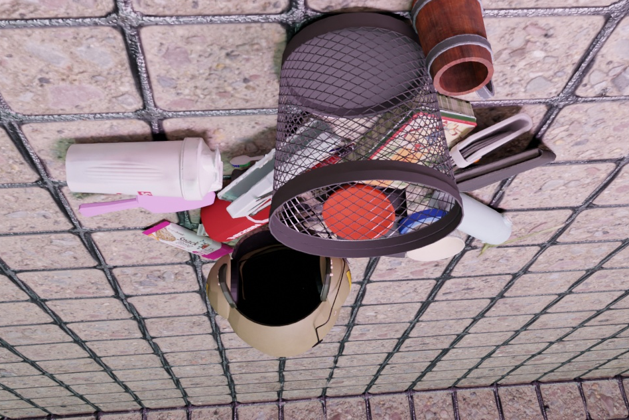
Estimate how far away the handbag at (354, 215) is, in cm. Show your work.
Opposite edges: (321, 213), (395, 213)
True size across the line of sight: about 14.2 cm
Apparent size = 395 - 321 = 74 px
Focal length: about 610 px
Depth = focal length * true size / apparent size = 610 * 14.2 / 74 = 117.1 cm
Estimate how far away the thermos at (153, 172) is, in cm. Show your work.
Opposite edges: (65, 168), (222, 168)
True size across the line of sight: about 23.4 cm
Apparent size = 222 - 65 = 157 px
Depth = focal length * true size / apparent size = 610 * 23.4 / 157 = 90.9 cm
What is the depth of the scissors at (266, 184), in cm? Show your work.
Opposite edges: (235, 216), (338, 150)
True size across the line of sight: about 19.3 cm
Apparent size = sqrt((338 - 235)^2 + (216 - 150)^2) = 122 px
Depth = focal length * true size / apparent size = 610 * 19.3 / 122 = 96.5 cm
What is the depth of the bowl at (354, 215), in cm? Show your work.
Opposite edges: (321, 212), (395, 212)
True size across the line of sight: about 12.5 cm
Apparent size = 395 - 321 = 74 px
Depth = focal length * true size / apparent size = 610 * 12.5 / 74 = 103.0 cm
